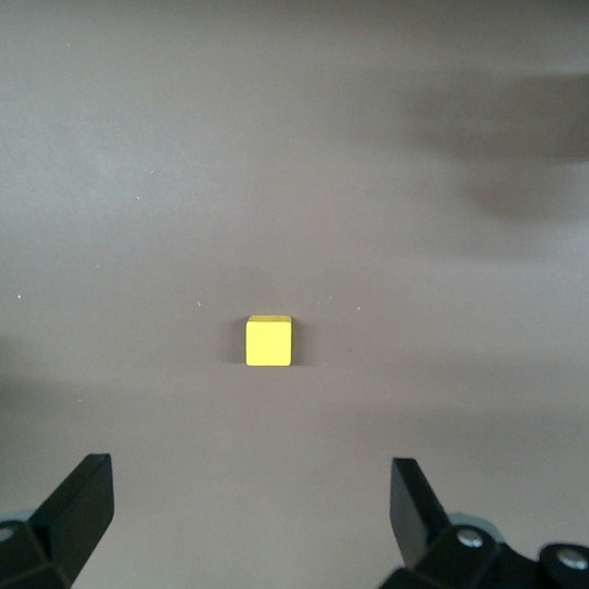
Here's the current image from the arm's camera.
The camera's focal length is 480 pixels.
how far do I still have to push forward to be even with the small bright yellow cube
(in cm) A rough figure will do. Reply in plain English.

36 centimetres more.

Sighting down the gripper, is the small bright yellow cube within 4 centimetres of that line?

Yes

